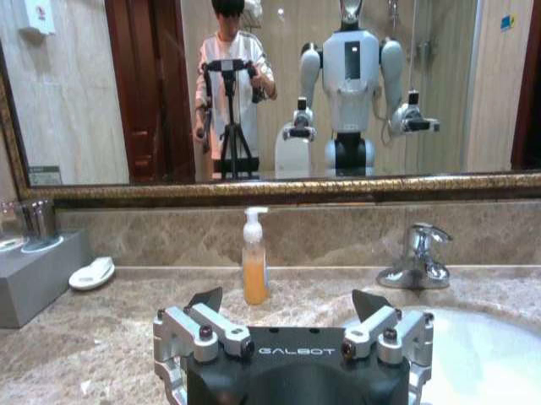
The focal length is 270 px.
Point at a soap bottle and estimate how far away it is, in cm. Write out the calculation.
Pixel: (254, 269)
Edge pixels: (242, 255), (266, 255)
Size in the image = 266 − 242 = 24 px
True size ≈ 5.1 cm
Depth = focal length × true size ÷ size in the image = 270 × 5.1 ÷ 24 = 57.4 cm
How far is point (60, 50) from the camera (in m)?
0.940
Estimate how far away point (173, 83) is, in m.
1.858
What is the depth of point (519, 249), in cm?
61.4
